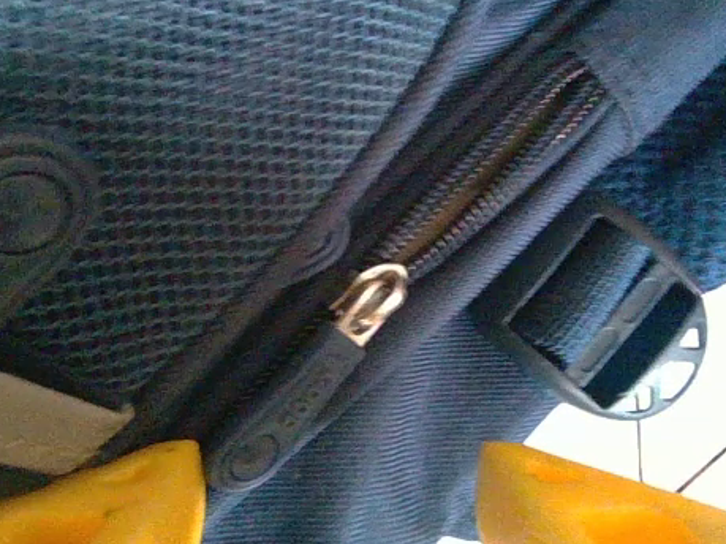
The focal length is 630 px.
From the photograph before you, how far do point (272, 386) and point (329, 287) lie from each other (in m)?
0.017

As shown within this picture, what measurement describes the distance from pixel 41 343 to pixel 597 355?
99 millimetres

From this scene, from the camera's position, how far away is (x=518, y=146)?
104 millimetres

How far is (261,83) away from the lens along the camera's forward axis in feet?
0.245

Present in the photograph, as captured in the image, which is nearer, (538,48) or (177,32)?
(177,32)

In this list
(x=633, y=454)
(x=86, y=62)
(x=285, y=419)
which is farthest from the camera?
(x=633, y=454)

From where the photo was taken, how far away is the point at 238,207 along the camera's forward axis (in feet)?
0.260

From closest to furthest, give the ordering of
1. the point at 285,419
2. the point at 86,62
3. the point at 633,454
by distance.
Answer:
the point at 86,62, the point at 285,419, the point at 633,454

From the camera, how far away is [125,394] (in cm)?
8.0

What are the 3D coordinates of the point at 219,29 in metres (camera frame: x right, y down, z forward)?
(-0.016, -0.028, 0.069)

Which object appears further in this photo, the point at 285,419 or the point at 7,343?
the point at 285,419

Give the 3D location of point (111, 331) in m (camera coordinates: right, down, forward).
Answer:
(-0.031, 0.007, 0.076)

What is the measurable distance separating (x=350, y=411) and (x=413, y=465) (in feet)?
0.076

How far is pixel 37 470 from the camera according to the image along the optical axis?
75 millimetres

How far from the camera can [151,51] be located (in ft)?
0.213

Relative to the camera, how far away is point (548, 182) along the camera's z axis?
0.109 m

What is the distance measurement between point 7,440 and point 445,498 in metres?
0.091

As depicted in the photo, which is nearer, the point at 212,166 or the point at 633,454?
the point at 212,166

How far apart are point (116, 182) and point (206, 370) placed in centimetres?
3.2

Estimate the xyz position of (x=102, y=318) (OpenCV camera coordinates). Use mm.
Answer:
(-31, 6, 74)

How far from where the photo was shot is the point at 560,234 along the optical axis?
12.1 cm

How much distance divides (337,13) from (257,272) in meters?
0.035

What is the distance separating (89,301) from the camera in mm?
72
